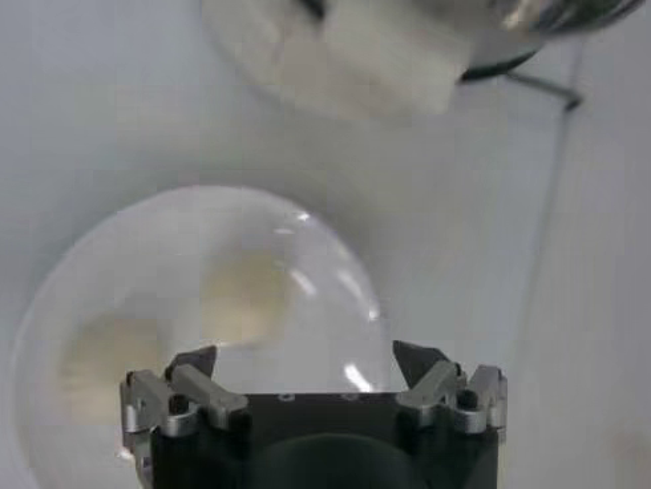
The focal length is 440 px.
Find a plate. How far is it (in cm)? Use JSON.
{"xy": [45, 332], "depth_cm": 34.1}
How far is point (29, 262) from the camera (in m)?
0.34
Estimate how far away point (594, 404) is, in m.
0.55
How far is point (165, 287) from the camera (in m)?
0.37
